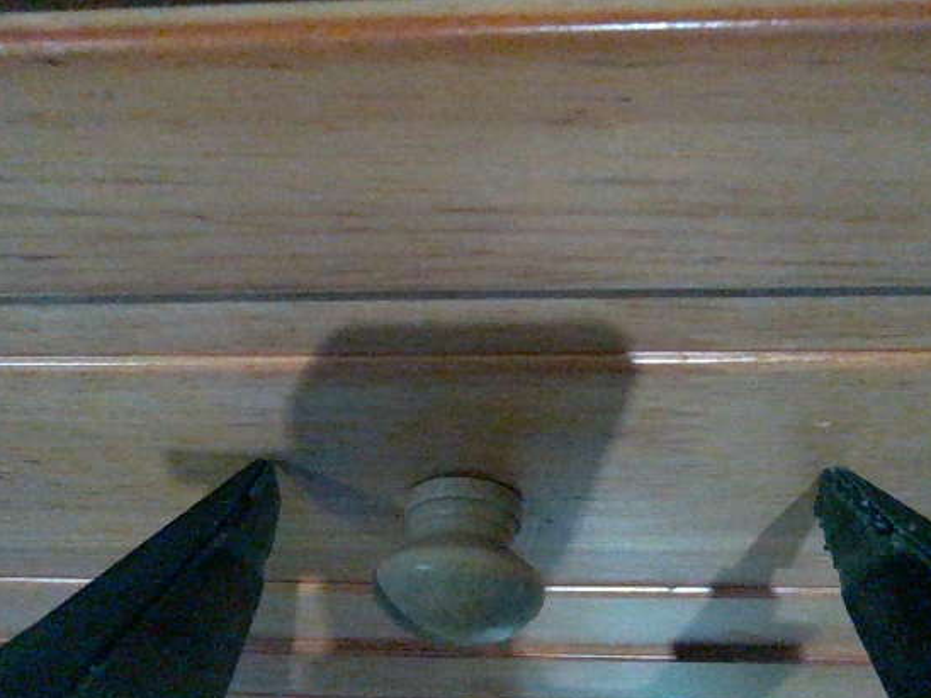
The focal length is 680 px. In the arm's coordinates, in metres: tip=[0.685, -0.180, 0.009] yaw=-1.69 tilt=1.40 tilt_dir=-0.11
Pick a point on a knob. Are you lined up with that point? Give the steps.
Knob: pixel (457, 573)
Going straight down, the gripper lands at: (544, 490)
Offset right in the image ≈ -0.012 m
Offset up in the image ≈ -0.015 m
Image right, in the arm's axes = (cos(yaw), sin(yaw)) = (cos(-1.69), sin(-1.69)) = (-0.119, -0.993)
Image up, in the arm's axes = (-sin(yaw), cos(yaw)) = (0.993, -0.119)
Move = offset right × image right + offset up × image up = -0.012 × (-0.119, -0.993) + (-0.015) × (0.993, -0.119) = (-0.013, 0.014) m
Target = tip + move = (0.685, -0.180) + (-0.013, 0.014) = (0.672, -0.166) m
Distance to move = √((-0.013)² + 0.014²) = 0.019 m
Lined up (within 0.02 m)? 0.019 < 0.02, so yes
